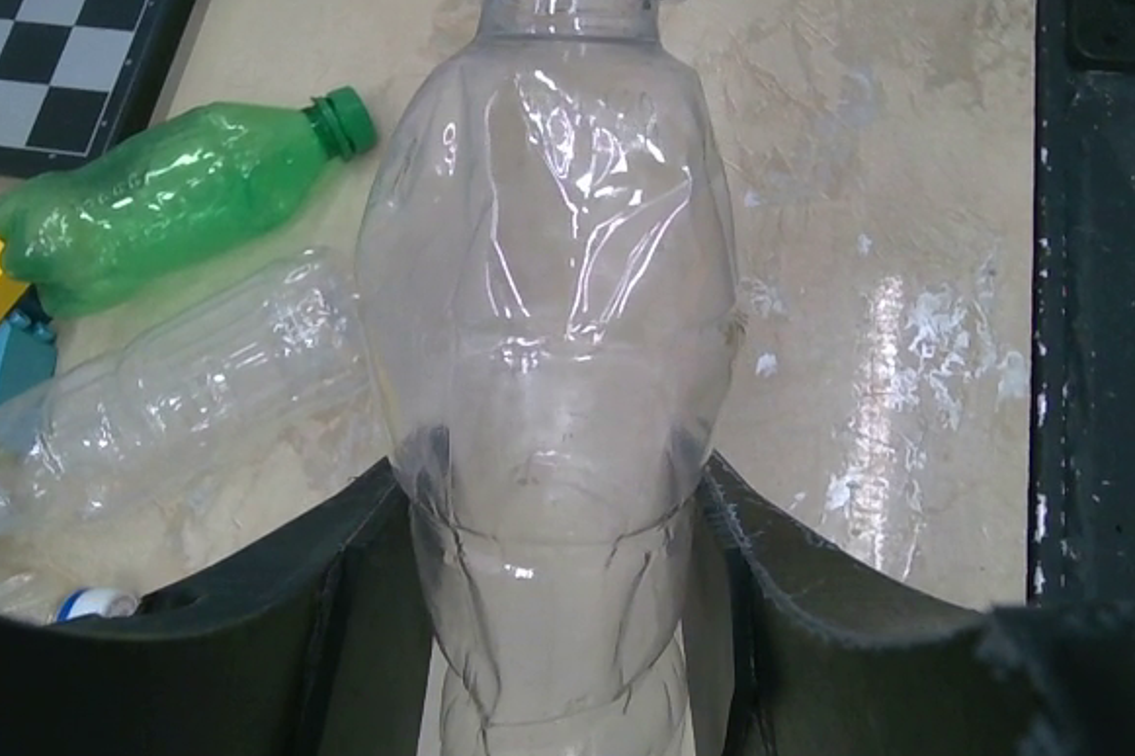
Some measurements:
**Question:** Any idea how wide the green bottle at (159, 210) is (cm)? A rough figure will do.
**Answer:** Just about 6 centimetres.

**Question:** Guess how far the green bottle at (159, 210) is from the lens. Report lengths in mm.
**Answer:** Maybe 318 millimetres.

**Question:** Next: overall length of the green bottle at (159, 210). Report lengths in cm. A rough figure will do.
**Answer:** About 16 centimetres, I think.

